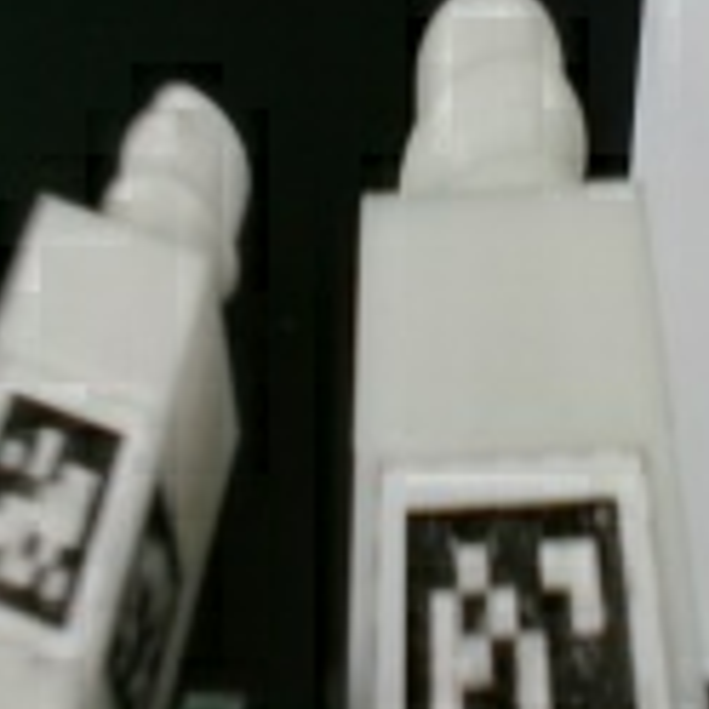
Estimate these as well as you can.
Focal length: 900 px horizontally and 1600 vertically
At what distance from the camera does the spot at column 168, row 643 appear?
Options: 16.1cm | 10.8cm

16.1cm

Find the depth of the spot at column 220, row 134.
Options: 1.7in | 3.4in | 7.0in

7.0in

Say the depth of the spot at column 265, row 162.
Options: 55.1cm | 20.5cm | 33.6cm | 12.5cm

20.5cm

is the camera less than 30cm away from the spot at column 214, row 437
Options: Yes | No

Yes

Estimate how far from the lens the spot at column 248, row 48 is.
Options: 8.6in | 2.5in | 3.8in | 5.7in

8.6in

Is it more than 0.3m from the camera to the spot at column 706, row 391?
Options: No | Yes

No

